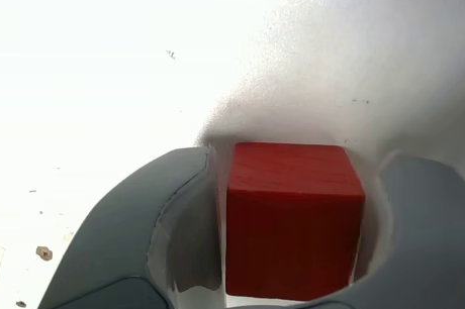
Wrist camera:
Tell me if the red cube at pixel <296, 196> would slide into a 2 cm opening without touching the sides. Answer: No
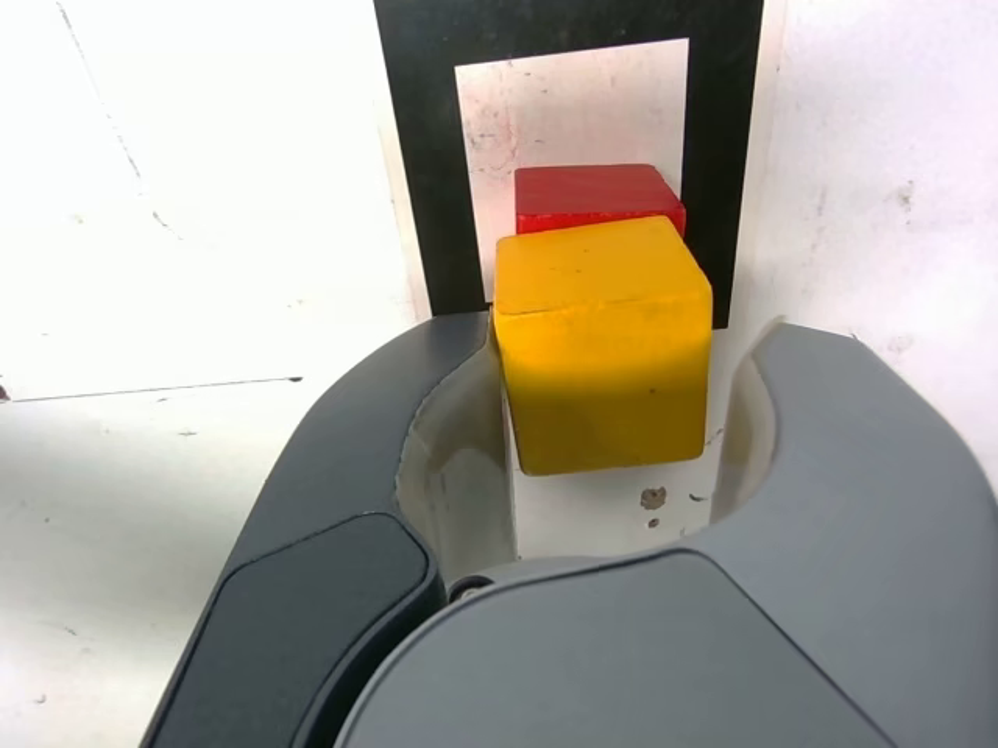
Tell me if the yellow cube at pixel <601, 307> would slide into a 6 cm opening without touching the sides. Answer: Yes
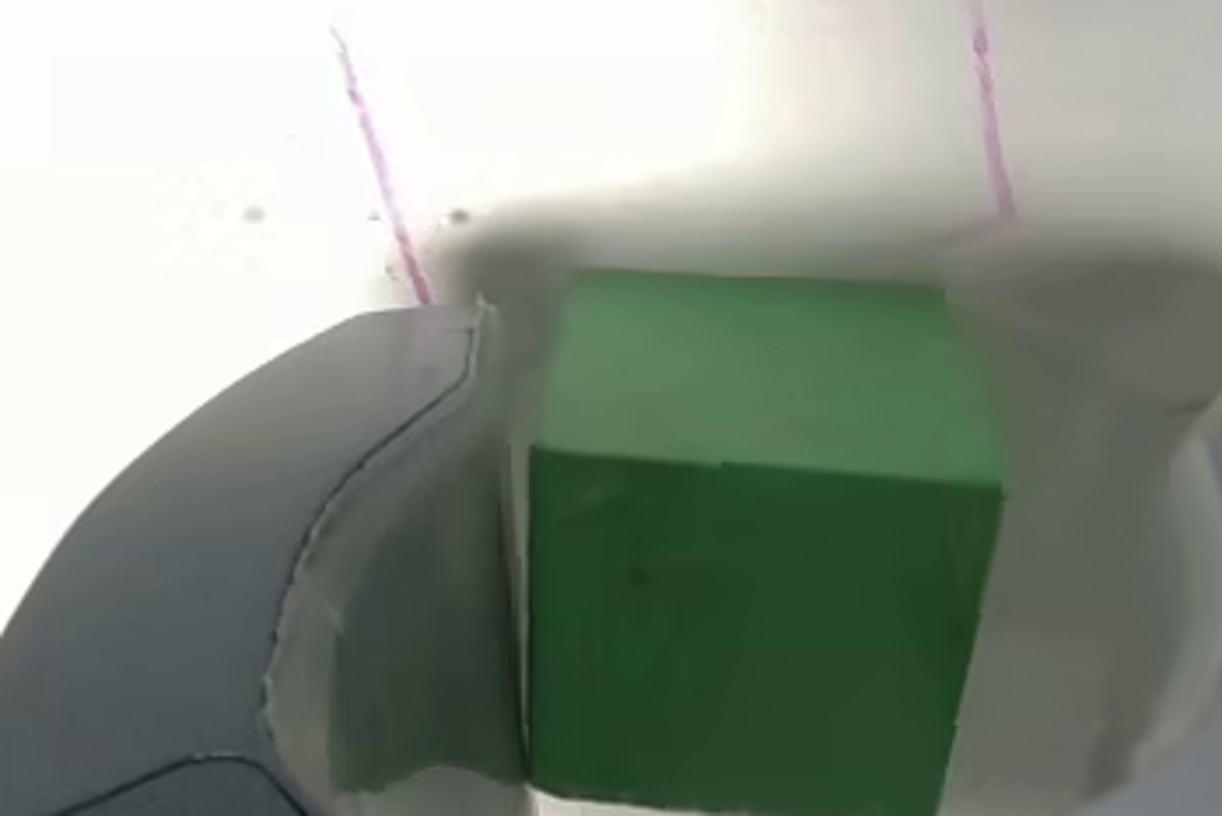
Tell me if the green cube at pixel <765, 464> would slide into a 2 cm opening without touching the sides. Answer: No
